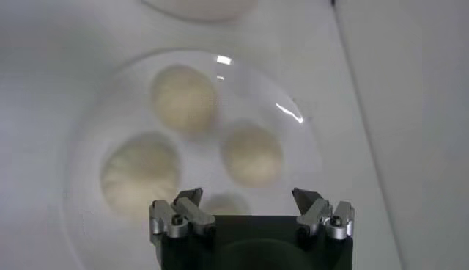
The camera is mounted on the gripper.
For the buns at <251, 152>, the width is 3.3 in.
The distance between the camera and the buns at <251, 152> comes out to 12.7 in.
